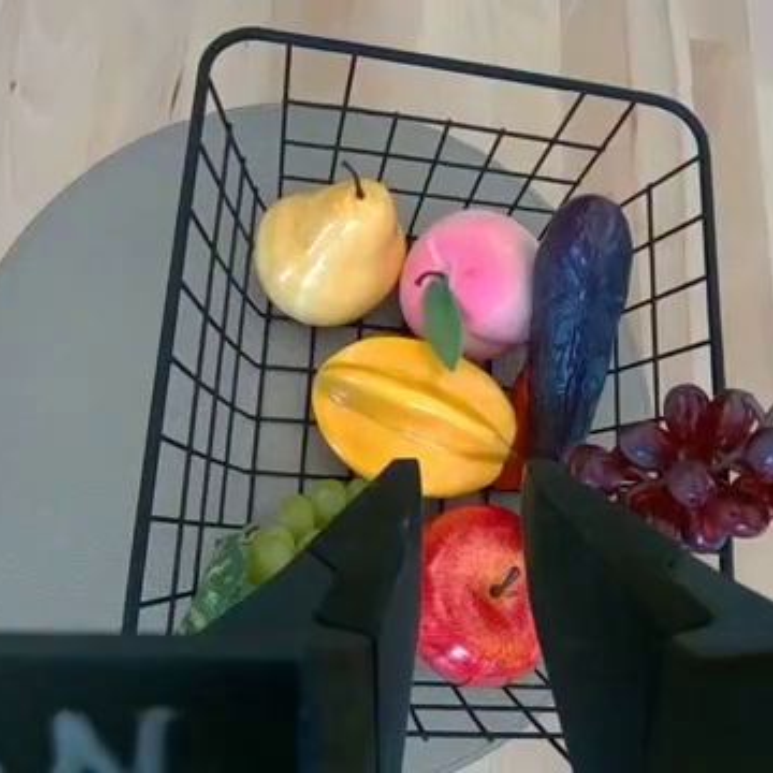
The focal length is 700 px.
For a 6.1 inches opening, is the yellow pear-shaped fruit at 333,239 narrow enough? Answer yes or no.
Yes.
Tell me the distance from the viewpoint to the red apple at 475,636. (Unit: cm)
29.3 centimeters.
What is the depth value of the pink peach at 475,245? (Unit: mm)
341 millimeters.
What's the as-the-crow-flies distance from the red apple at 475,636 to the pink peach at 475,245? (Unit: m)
0.181 meters.
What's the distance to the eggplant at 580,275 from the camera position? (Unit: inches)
12.4 inches.
